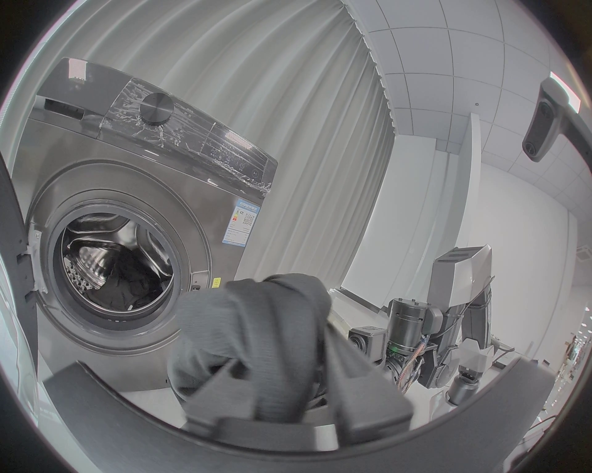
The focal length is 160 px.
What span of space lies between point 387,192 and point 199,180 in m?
2.686

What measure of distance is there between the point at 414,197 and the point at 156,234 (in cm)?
281.8

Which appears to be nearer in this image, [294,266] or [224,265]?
[224,265]

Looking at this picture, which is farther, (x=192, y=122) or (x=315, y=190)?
(x=315, y=190)

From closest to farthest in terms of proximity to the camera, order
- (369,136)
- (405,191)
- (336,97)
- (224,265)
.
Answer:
(224,265) < (336,97) < (369,136) < (405,191)

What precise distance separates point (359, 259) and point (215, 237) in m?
2.403

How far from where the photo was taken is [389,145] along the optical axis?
83.90 inches

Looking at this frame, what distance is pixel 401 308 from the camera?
6.16 inches

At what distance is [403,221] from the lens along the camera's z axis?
6.958 ft

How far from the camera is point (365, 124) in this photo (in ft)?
4.543

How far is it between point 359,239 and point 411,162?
1.569 m

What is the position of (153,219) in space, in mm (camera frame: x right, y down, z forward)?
(-267, -32, 238)

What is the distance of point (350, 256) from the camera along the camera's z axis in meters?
2.304

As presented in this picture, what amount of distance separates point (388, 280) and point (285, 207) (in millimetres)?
1983

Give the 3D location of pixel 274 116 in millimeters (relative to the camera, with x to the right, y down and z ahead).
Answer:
(-121, -681, 776)

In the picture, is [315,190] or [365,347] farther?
[315,190]

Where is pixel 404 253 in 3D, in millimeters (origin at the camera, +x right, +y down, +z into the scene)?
(1592, 257, 2056)

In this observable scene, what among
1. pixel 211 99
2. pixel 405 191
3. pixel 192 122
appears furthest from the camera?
pixel 405 191

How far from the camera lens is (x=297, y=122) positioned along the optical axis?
87.4 centimetres

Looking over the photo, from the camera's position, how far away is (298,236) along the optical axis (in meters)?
1.241

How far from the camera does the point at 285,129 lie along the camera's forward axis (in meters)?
0.799

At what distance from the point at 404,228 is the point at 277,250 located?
2.016m

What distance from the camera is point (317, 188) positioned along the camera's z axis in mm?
1195
